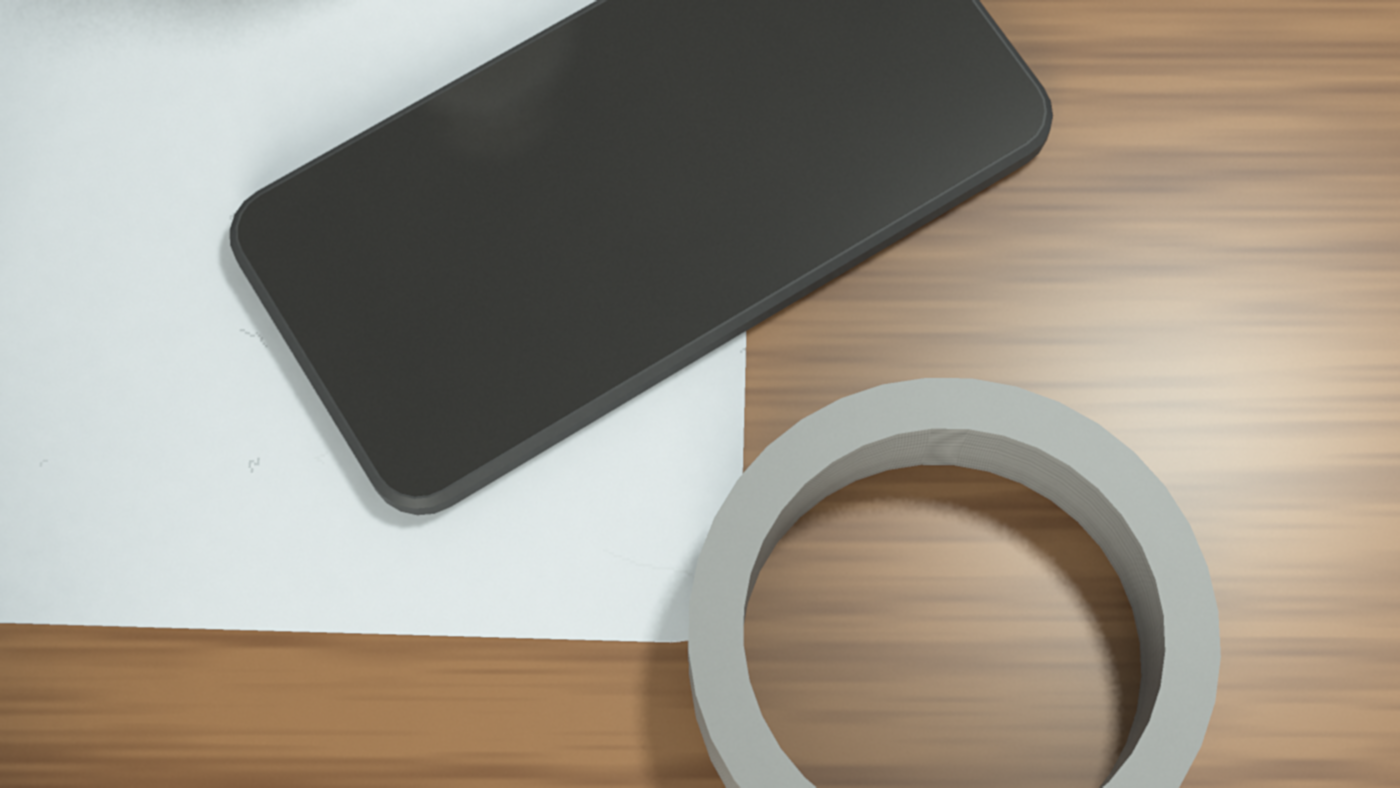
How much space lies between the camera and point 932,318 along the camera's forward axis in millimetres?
463

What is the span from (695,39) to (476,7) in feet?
0.157

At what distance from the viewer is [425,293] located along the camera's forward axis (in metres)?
0.455

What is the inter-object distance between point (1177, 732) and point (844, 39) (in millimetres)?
155

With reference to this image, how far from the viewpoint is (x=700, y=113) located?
46.7cm

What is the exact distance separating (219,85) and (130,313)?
2.04 inches

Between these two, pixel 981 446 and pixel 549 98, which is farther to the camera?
pixel 549 98

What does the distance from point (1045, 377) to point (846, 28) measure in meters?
0.082

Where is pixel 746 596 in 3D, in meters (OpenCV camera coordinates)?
(0.008, 0.037, 0.423)

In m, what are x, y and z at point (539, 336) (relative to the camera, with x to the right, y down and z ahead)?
(-0.031, -0.011, 0.452)

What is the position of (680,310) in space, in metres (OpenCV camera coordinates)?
(-0.004, -0.016, 0.454)

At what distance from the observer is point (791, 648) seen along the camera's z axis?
0.442 m

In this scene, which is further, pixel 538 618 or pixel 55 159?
pixel 55 159

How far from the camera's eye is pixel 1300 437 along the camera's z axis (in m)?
0.455

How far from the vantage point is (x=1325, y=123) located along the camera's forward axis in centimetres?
47.6

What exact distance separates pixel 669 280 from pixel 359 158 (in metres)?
0.067

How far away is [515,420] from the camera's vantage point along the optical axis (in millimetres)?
447

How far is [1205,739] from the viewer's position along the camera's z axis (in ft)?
1.433

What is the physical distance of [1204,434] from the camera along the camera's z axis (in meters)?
0.455
